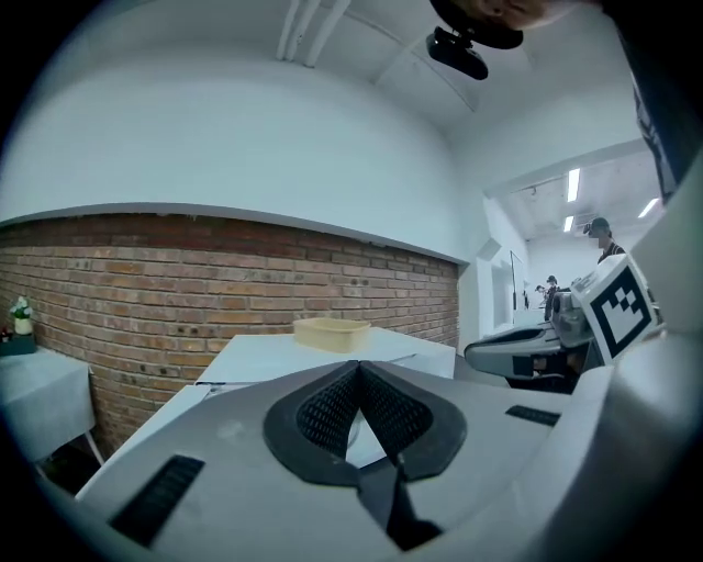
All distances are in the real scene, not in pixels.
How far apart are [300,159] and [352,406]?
833 millimetres

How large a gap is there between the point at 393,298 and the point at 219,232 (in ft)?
3.086

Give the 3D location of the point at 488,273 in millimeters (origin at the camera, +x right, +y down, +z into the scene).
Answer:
(1300, -69, 1361)

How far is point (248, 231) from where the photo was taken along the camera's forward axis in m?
0.615

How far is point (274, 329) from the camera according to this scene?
637 mm

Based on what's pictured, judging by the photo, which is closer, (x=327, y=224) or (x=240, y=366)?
(x=240, y=366)

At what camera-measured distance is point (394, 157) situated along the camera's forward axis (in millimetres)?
916

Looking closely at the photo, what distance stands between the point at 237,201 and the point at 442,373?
78.0cm

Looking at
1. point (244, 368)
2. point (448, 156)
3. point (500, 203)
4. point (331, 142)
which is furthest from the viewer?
point (500, 203)

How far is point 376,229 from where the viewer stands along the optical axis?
0.778m

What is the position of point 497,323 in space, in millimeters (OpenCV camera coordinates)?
(1665, 496, 1560)

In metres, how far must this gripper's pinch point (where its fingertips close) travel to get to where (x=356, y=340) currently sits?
0.210

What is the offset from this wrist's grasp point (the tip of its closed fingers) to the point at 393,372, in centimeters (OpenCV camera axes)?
(1.6, 0.2, -1.9)

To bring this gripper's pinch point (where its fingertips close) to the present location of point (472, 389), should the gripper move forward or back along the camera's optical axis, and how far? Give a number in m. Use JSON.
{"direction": "back", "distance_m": 0.049}

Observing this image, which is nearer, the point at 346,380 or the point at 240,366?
the point at 346,380

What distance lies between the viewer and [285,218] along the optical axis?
0.596 meters

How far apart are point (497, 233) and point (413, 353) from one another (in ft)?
5.472

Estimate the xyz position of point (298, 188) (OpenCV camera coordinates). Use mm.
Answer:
(-227, -375, 602)

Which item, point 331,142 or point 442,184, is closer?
point 331,142

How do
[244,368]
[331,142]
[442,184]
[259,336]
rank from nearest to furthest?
1. [244,368]
2. [259,336]
3. [331,142]
4. [442,184]

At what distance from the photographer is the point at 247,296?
59.9 cm

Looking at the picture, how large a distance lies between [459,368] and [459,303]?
839 mm

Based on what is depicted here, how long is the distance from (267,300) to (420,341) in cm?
58.4

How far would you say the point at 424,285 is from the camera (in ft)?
3.705

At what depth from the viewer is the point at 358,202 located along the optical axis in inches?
29.18

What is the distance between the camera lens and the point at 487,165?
3.765 ft

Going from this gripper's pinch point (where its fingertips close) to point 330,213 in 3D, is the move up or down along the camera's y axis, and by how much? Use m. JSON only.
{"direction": "up", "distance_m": 0.337}
